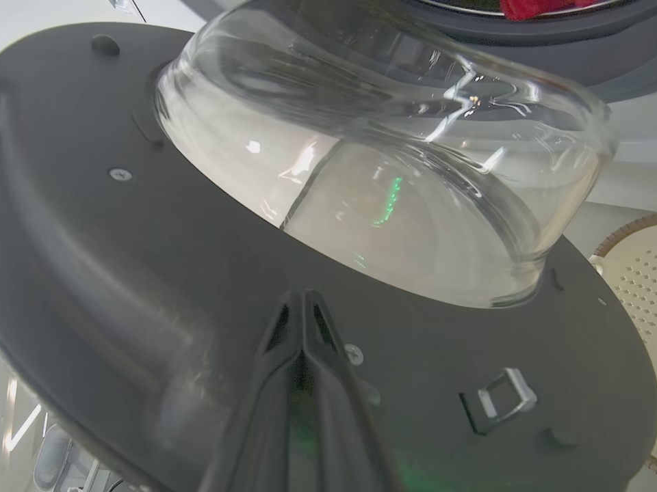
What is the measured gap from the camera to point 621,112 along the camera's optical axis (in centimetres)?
31.3

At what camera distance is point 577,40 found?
0.306m

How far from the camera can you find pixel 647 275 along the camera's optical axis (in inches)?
15.69

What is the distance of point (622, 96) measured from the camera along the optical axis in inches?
11.09

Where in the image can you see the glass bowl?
[387, 171]

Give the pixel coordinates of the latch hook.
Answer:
(500, 400)

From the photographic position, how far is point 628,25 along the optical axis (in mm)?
275

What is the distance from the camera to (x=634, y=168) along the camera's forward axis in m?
0.400

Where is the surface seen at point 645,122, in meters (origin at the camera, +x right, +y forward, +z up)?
(0.276, 0.313, 0.108)

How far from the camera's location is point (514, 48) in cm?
33.7

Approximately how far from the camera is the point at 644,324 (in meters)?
0.404

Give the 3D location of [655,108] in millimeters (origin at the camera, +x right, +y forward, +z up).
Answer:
(266, 290, 113)
